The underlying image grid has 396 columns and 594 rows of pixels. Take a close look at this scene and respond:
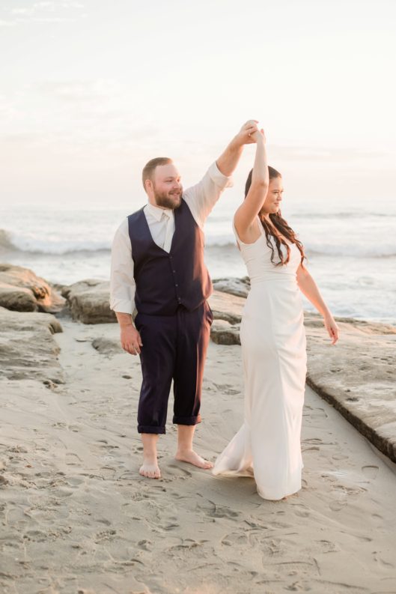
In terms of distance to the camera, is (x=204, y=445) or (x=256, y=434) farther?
(x=204, y=445)

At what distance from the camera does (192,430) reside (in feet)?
13.5

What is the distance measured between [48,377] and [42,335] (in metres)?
1.07

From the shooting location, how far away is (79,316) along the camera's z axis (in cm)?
873

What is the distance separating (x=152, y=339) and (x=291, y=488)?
1098mm

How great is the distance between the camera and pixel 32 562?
2760 millimetres

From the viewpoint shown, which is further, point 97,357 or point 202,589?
point 97,357

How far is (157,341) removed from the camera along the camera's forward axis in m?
3.79

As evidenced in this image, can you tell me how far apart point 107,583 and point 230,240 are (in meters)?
22.2

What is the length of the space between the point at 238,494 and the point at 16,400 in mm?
2159

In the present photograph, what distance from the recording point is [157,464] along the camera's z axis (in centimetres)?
400

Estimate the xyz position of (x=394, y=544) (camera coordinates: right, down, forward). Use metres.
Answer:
(0.91, 1.14, 3.12)

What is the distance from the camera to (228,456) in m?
3.76

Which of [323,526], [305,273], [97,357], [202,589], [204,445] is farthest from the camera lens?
[97,357]

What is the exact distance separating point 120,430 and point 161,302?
1404 millimetres

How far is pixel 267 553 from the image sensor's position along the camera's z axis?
2.96m

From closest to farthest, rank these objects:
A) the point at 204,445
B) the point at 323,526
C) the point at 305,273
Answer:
1. the point at 323,526
2. the point at 305,273
3. the point at 204,445

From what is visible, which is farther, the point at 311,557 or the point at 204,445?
the point at 204,445

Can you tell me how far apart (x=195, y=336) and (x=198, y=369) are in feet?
0.67

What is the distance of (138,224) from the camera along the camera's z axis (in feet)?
12.3

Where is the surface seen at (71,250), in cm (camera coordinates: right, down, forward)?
(-490, -180, 2614)

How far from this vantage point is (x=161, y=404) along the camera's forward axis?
3865mm

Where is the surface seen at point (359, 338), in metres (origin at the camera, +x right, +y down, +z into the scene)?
(1.74, 0.44, 7.29)
